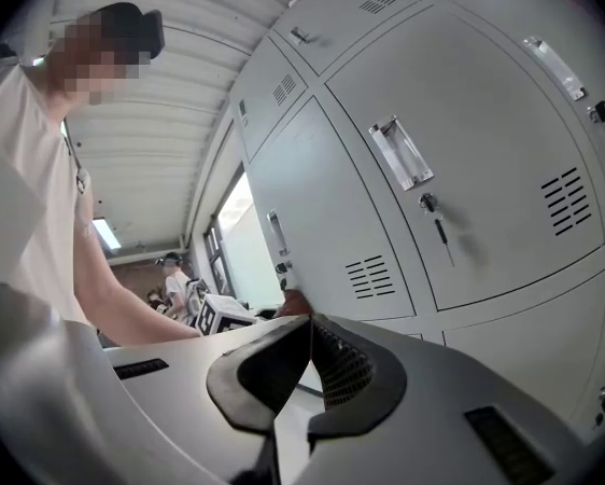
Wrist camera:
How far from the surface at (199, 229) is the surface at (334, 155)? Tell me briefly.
About 3.93 metres apart.

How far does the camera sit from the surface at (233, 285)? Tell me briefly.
Roughly 2.86 metres.

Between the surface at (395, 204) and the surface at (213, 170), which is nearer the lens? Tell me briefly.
Going with the surface at (395, 204).

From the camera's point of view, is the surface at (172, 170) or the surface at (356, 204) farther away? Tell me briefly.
Farther: the surface at (172, 170)

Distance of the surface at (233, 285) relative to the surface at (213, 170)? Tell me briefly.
I get 1.99 metres.

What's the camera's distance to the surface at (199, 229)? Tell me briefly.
Roughly 3.35 metres.

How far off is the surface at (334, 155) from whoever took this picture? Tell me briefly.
It's roughly 0.24 metres from the lens.

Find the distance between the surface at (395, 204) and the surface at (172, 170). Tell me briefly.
Close to 2.69 metres.

